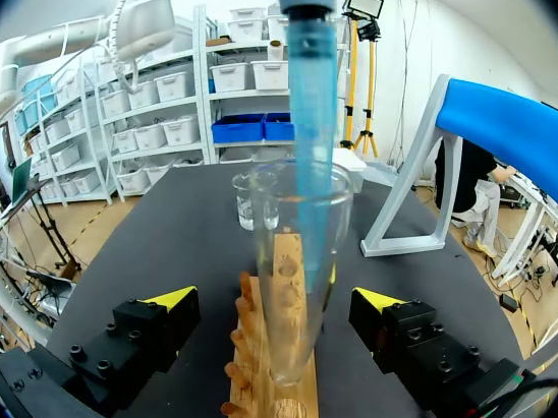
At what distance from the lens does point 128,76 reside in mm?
1549

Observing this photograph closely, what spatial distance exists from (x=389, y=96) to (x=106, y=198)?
3440mm

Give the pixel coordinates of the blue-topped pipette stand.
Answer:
(516, 130)

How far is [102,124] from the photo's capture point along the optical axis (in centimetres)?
149.2

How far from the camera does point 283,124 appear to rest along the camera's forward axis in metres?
1.575

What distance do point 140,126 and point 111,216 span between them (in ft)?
3.313

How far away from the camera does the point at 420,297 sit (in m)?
0.224

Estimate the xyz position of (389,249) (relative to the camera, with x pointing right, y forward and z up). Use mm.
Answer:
(168, 292, -61)

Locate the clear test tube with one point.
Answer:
(292, 294)

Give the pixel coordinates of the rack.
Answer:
[274, 406]

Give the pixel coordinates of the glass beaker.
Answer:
(254, 202)

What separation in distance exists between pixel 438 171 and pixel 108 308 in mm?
1689

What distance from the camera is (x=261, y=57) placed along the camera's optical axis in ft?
5.514

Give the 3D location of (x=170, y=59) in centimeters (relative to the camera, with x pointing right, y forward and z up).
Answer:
(-87.9, 127.9, 123.8)

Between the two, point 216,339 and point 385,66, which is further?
point 385,66

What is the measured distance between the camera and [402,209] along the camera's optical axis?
404mm

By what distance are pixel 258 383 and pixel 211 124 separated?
1.798 meters

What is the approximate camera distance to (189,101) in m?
1.493

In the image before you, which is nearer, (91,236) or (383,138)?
(91,236)

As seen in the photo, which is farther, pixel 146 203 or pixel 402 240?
pixel 146 203

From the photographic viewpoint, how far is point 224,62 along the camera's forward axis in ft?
5.510
